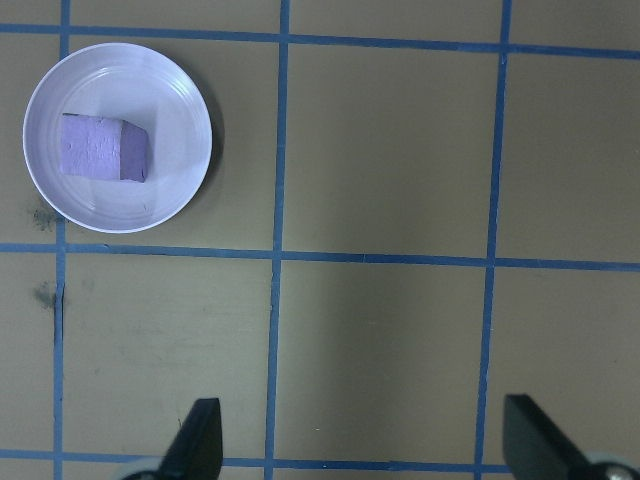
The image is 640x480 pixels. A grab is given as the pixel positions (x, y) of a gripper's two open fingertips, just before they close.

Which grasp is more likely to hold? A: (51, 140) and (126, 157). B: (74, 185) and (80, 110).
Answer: B

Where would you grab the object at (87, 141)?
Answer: [[85, 184], [107, 114]]

